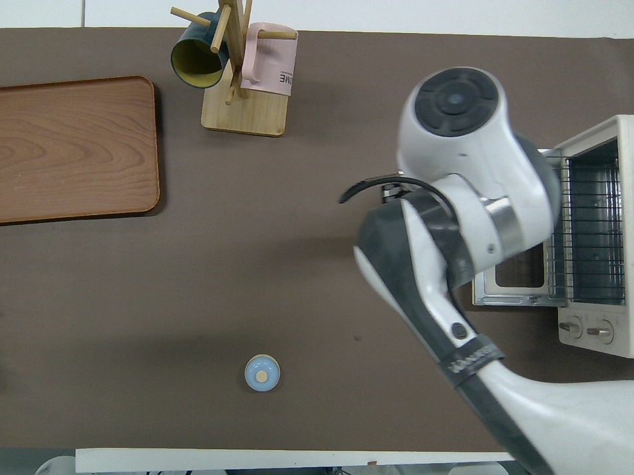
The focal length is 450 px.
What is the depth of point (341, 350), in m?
0.839
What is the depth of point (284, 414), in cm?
82.1
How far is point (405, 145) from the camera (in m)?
0.438
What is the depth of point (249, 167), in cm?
86.9
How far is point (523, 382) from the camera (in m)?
0.345
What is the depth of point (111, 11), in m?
0.888
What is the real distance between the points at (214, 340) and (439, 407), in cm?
43.1
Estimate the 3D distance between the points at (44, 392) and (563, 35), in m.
1.193
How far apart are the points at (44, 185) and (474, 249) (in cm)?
77.0
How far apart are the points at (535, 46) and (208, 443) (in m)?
0.979
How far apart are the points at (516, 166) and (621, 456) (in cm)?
22.1
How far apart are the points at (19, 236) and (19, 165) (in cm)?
13.3
